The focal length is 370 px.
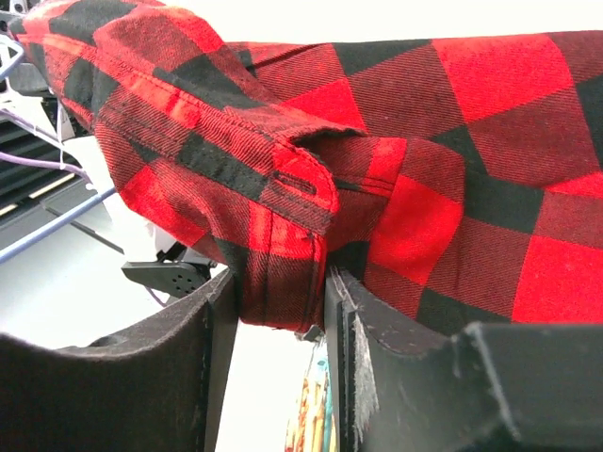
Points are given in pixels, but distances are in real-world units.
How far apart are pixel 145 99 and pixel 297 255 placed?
0.269ft

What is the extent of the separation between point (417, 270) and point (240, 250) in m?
0.089

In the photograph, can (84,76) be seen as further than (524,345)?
Yes

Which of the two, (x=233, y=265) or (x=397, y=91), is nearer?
(x=233, y=265)

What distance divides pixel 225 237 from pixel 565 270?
16.7 centimetres

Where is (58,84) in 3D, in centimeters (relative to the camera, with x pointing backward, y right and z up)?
(-15.6, -10.3, 6.2)

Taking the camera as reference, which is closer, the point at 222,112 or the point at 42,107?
the point at 222,112

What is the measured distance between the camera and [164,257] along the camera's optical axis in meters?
0.515

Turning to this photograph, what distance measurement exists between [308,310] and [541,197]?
0.436ft

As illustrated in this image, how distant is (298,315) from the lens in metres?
0.143

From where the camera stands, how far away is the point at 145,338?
7.3 cm

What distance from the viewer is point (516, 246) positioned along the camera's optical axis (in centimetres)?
18.4

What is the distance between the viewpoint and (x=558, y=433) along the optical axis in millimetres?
29

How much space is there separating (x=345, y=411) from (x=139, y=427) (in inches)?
2.03

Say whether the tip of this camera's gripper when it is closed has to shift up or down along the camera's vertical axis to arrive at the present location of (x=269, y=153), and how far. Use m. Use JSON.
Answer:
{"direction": "up", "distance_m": 0.042}

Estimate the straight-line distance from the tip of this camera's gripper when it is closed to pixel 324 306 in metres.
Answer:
0.023

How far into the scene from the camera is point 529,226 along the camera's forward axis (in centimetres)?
18.4

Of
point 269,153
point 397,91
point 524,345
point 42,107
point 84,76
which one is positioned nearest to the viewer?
point 524,345

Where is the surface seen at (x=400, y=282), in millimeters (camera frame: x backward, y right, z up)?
(-176, 47, -25)

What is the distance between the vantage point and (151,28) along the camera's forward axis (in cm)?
14.5

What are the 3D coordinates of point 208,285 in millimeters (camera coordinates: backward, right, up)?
(-113, -28, -17)

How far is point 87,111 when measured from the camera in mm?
152

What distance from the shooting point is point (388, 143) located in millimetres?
158

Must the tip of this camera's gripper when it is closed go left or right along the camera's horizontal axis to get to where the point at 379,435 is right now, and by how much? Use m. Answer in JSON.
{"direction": "right", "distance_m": 0.022}

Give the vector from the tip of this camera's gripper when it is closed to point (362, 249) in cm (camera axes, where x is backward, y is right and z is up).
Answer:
(-2.0, 3.5, 0.8)

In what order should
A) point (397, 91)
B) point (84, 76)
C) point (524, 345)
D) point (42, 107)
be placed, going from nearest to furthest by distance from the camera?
point (524, 345)
point (84, 76)
point (397, 91)
point (42, 107)

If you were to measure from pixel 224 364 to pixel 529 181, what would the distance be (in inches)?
6.60
